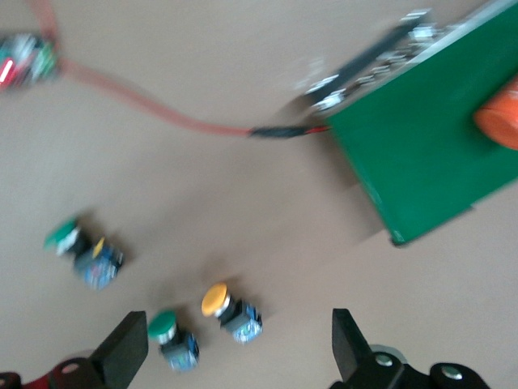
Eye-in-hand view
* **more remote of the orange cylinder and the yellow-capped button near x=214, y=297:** yellow-capped button
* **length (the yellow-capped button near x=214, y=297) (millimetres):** 41
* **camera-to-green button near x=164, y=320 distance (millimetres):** 390
